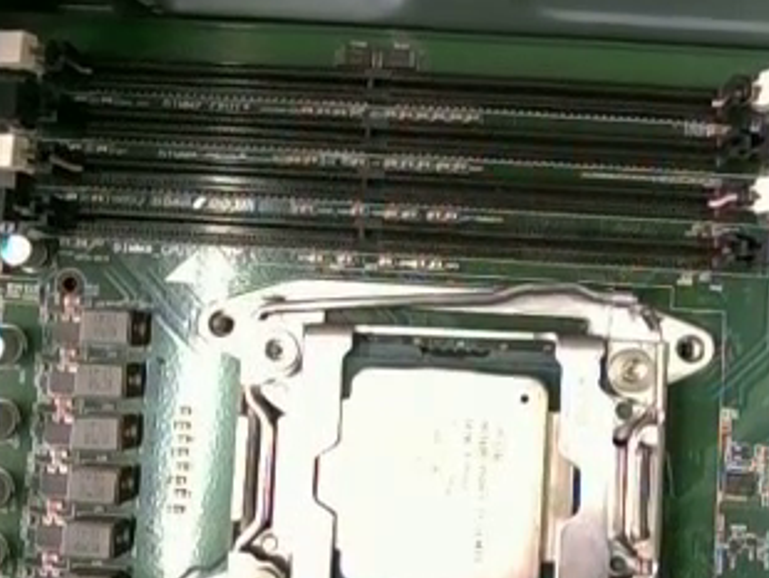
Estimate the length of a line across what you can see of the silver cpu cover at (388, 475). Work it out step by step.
Actual size ≈ 8.2 cm
Opposite edges: (236, 470), (659, 485)
Apparent size = √((659 - 236)² + (485 - 470)²) = 423 px
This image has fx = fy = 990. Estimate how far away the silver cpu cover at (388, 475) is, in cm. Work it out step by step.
Distance = focal length × actual size / apparent size = 990 × 8.2 / 423 = 19.2 cm
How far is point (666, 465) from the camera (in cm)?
19.5
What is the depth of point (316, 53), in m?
0.202
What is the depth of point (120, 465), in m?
0.193
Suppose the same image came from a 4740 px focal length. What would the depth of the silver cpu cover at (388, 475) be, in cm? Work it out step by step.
Distance = focal length × actual size / apparent size = 4740 × 8.2 / 423 = 91.9 cm
